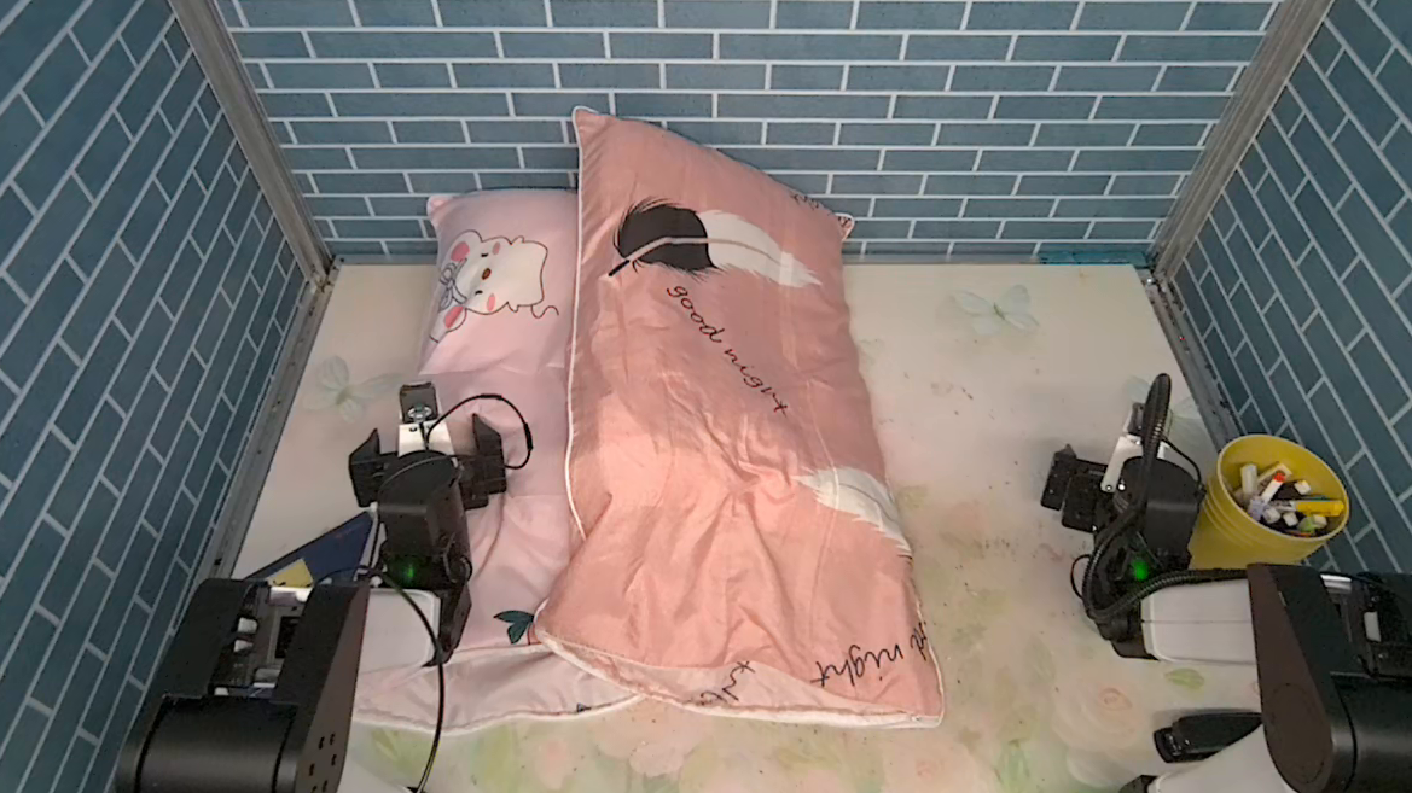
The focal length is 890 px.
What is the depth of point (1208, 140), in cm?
112.4
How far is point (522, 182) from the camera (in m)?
1.163
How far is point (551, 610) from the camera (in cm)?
81.1
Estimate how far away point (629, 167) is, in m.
1.023
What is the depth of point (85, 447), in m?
0.799
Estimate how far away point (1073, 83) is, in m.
1.061
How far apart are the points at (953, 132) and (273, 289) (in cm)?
90.2
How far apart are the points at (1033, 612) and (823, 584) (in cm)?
23.3
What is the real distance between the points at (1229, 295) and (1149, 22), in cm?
37.3
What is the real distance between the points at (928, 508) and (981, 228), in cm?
44.3
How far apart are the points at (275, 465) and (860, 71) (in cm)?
82.2
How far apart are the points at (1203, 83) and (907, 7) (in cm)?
38.6
